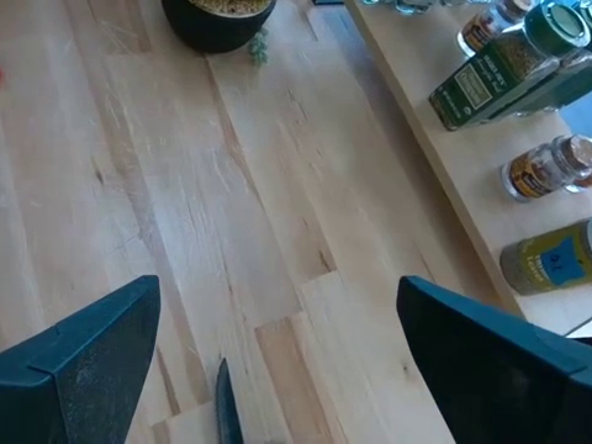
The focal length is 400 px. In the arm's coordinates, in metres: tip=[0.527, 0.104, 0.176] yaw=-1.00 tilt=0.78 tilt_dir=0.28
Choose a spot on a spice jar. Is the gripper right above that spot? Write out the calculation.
Spice jar: pixel (560, 162)
Going straight down, the gripper lands at: (184, 346)
Error right in the picture ≈ 0.284 m
Error up in the picture ≈ 0.144 m
Picture right, in the arm's axes = (cos(yaw), sin(yaw)) = (cos(-1.00), sin(-1.00)) = (0.540, -0.841)
Picture up, in the arm's axes = (-sin(yaw), cos(yaw)) = (0.841, 0.540)
Move = error right × picture right + error up × picture up = 0.284 × (0.540, -0.841) + 0.144 × (0.841, 0.540) = (0.274, -0.161) m
New position = tip + move = (0.527, 0.104) + (0.274, -0.161) = (0.801, -0.057) m
Length of the move = √(0.274² + (-0.161)²) = 0.318 m
Lined up (within 0.02 m)? 0.318 ≥ 0.02, so no
